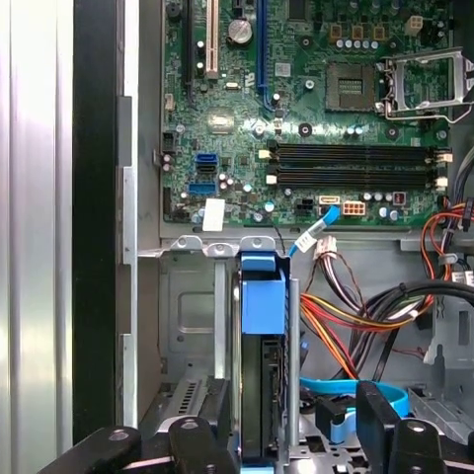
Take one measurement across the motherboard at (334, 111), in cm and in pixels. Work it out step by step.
True size ≈ 22.9 cm
Edges: (162, 110), (437, 113)
Size in the image = √((437 − 162)² + (113 − 110)²) = 275 px
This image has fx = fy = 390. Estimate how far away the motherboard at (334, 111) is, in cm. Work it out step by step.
Distance from the camera = focal length × true size ÷ size in the image = 390 × 22.9 ÷ 275 = 32.5 cm
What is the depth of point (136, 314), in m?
0.18
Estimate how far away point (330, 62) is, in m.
0.33
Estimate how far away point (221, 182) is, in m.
0.32
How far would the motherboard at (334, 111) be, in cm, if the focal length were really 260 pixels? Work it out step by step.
Distance from the camera = focal length × true size ÷ size in the image = 260 × 22.9 ÷ 275 = 21.7 cm
